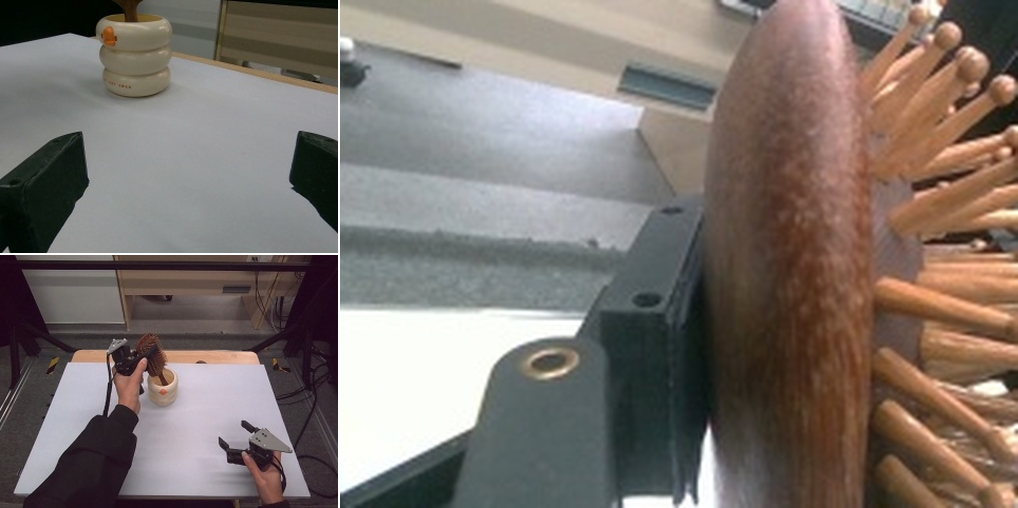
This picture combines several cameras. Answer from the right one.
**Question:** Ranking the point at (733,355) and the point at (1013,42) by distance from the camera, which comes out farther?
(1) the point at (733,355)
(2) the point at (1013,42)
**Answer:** 2

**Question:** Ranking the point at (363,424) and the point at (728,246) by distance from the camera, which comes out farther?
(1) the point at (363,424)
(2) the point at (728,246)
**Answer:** 1

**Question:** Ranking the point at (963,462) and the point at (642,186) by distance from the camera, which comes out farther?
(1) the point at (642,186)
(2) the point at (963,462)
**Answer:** 1

